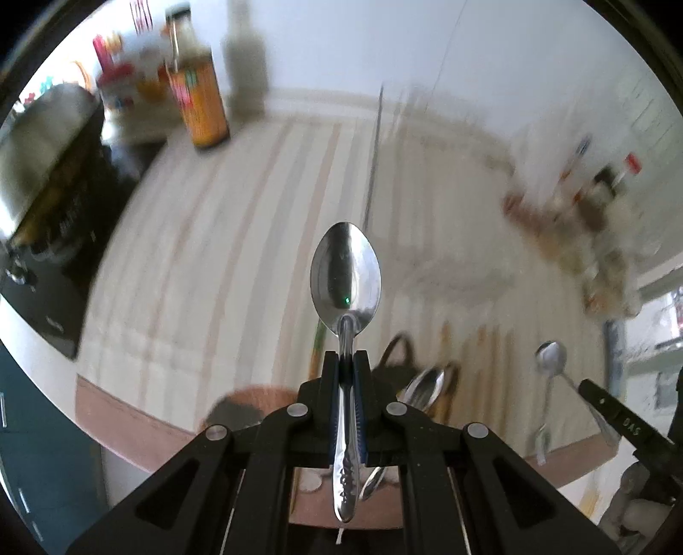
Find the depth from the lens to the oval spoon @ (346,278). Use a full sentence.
The distance from the camera to the oval spoon @ (346,278) is 14.6 centimeters.
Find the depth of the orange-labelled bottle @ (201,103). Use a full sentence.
The distance from the camera to the orange-labelled bottle @ (201,103) is 27.1 centimeters.
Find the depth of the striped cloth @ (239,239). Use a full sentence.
The distance from the camera to the striped cloth @ (239,239) is 30.4 centimeters.
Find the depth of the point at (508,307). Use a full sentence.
The distance from the camera to the point at (508,307) is 31.1 centimeters.
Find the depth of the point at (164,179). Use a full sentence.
The distance from the camera to the point at (164,179) is 32.7 centimeters.
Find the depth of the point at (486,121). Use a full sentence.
The distance from the camera to the point at (486,121) is 32.4 centimeters.
